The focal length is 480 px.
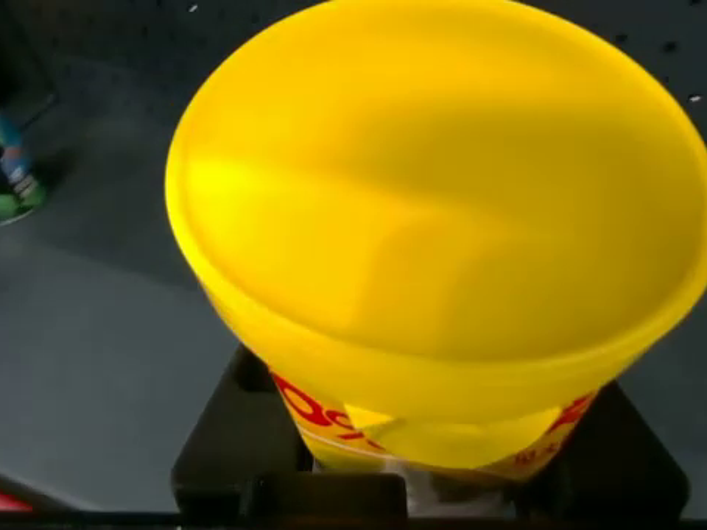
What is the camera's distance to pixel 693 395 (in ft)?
0.901

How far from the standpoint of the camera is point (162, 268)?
327mm

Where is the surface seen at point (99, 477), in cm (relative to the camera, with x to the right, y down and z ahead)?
(-12.8, 10.7, 24.4)

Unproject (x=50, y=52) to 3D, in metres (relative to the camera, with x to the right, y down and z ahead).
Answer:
(-0.250, -0.176, 0.401)

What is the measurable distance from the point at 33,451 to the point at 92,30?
302mm

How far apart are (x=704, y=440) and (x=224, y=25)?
1.272ft

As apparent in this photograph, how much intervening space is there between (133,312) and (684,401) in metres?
0.333

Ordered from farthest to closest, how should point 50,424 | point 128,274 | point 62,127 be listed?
point 62,127 → point 128,274 → point 50,424

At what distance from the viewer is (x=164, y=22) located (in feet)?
1.123

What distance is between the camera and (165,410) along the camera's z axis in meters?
0.266

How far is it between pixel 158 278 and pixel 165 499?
0.140 metres

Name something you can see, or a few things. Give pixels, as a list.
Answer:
- yellow canister [444, 192]

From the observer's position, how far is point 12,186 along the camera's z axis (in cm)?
33.9

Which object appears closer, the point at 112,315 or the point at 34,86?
the point at 112,315

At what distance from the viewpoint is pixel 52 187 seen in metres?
0.375

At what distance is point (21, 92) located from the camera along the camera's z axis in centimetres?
44.0

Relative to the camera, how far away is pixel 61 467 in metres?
0.247
